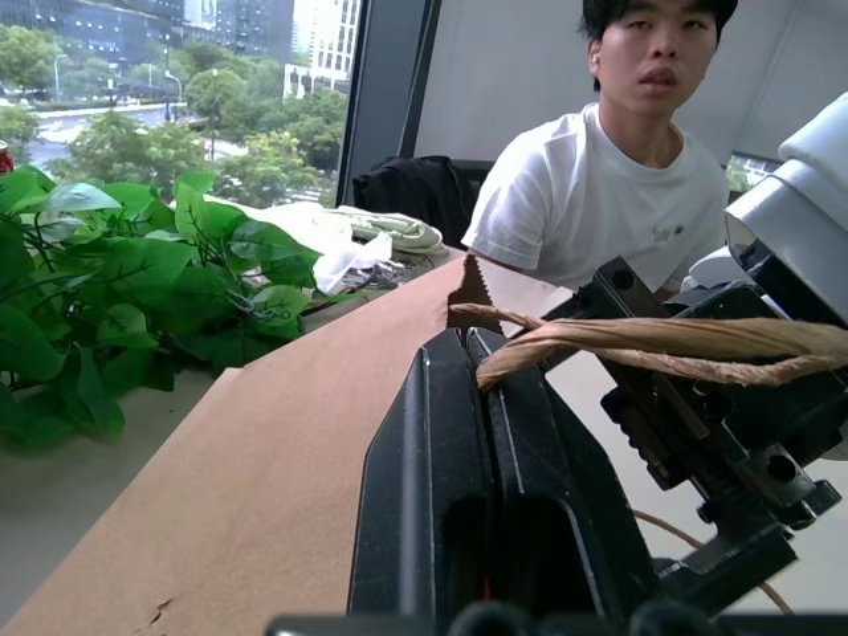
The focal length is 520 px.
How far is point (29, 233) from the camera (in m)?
0.307
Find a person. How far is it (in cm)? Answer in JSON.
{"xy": [598, 186], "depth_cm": 84.7}
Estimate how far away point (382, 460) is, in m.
0.065
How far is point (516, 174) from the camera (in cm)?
84.6
